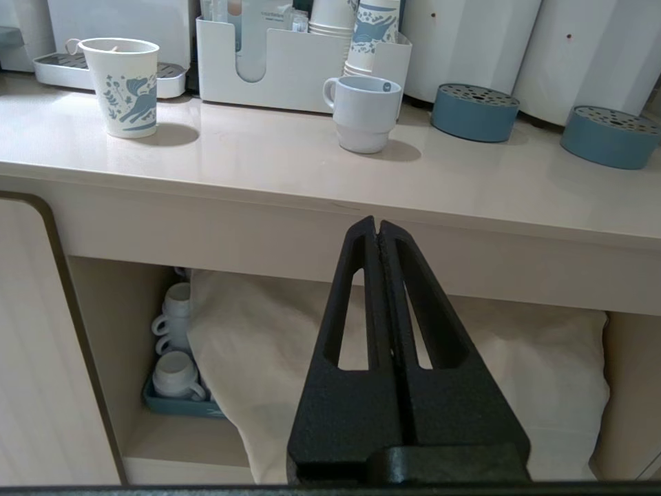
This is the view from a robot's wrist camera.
Input: Find the distance between point (460, 118) and the camera. [millimeters] Format: JSON
Output: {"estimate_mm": 617}
Input: Find the distance between point (457, 67) and the camera. [millimeters] Format: JSON
Output: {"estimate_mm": 674}
Input: Find the distance between point (141, 125) and the camera. [millimeters] Format: JSON
Output: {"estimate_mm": 489}
Input: Find the distance between point (575, 135) and the camera. [millimeters] Format: JSON
Output: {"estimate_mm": 622}
